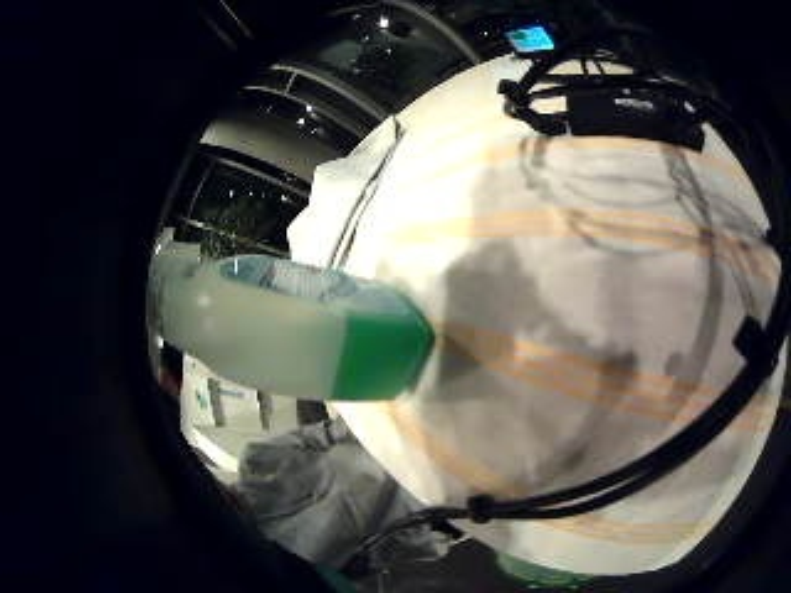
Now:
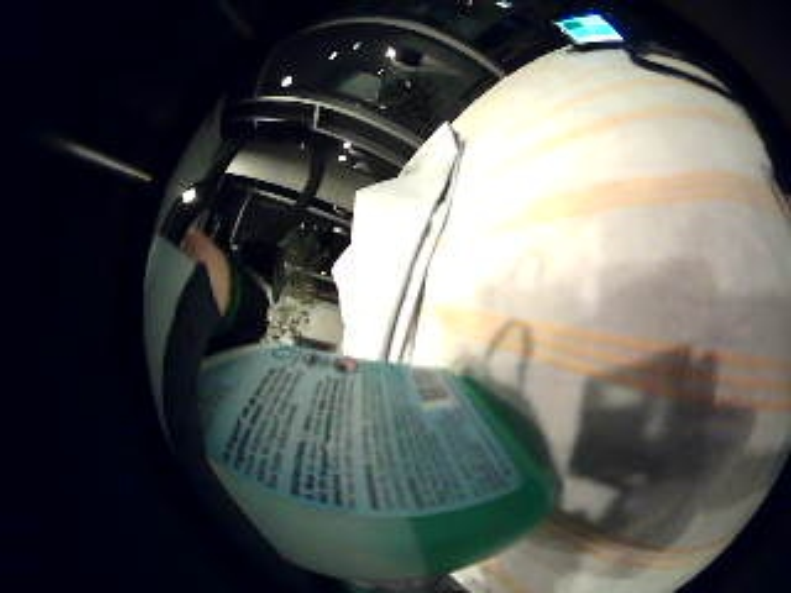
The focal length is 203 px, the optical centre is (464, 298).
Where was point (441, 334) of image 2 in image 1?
[360, 256]
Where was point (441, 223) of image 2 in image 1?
[370, 195]
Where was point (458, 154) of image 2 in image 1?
[395, 143]
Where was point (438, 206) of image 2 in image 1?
[372, 181]
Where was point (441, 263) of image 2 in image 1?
[366, 216]
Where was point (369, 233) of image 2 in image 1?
[323, 197]
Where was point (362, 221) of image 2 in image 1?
[318, 188]
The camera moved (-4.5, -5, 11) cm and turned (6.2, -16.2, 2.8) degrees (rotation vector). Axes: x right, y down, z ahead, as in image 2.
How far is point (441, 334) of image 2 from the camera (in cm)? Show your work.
Match in image 1: (360, 256)
Lens distortion: too large to triangulate
Depth ≈ 15.5 cm
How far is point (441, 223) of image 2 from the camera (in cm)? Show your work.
Match in image 1: (370, 195)
Lens distortion: too large to triangulate
Depth ≈ 19.0 cm
